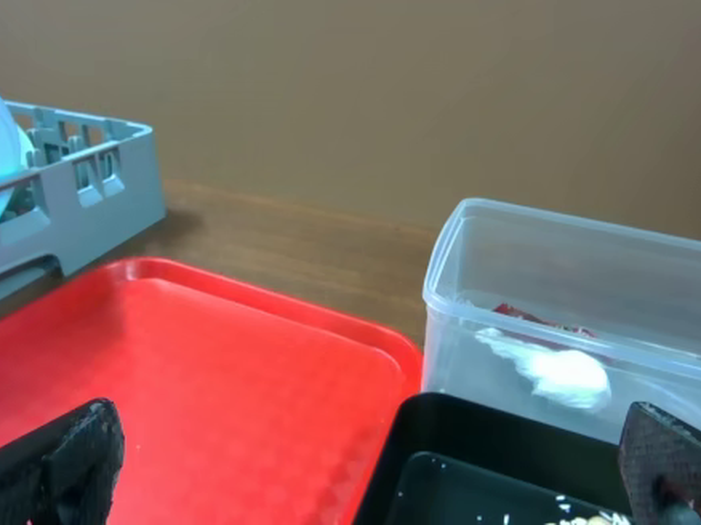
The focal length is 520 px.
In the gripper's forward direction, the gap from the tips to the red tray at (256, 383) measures 8.5 inches.
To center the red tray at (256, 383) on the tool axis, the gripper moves 3.2 inches left and 6.9 inches down.
